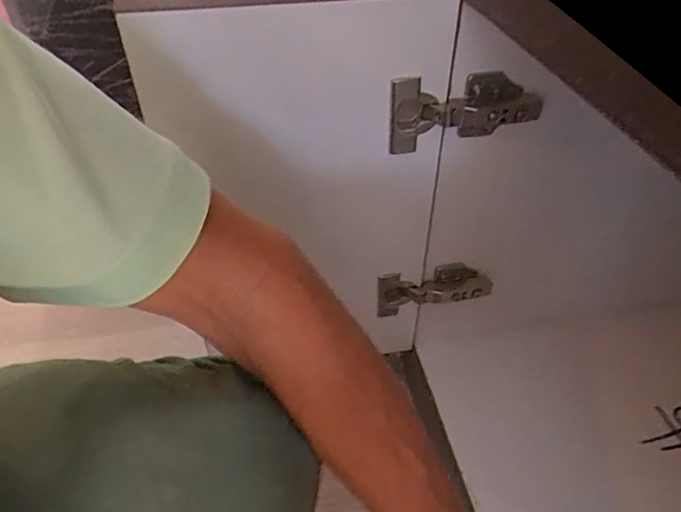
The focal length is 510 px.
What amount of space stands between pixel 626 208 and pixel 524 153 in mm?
158

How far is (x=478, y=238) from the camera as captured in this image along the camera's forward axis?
0.578 meters

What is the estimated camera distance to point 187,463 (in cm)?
22.0

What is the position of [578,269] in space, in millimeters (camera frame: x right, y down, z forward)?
(280, 15, 604)

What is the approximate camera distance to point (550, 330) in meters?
0.641

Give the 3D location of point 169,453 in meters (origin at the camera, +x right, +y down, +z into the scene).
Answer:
(-0.074, 0.085, 0.223)

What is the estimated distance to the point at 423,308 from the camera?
0.630 m

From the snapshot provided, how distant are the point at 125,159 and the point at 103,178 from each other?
15 mm

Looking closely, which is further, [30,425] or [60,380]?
[60,380]

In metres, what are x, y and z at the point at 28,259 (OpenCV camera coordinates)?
(-0.117, 0.001, 0.193)

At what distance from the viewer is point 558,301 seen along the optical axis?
0.627 m

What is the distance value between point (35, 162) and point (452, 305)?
519 mm

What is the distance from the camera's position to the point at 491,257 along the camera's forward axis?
0.598 metres

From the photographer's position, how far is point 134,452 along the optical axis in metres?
0.224

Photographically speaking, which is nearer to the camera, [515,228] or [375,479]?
[375,479]

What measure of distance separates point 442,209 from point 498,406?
29.9 centimetres

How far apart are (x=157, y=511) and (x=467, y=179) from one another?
0.400 meters

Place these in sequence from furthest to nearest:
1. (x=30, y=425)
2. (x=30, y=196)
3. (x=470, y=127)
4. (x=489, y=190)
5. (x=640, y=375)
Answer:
(x=640, y=375), (x=489, y=190), (x=470, y=127), (x=30, y=425), (x=30, y=196)

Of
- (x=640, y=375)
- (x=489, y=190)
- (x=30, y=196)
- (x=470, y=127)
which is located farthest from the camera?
(x=640, y=375)

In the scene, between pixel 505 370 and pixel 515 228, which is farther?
pixel 505 370

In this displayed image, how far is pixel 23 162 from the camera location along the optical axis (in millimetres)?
182

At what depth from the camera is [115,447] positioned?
22.7 cm

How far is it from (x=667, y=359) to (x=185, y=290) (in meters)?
0.622
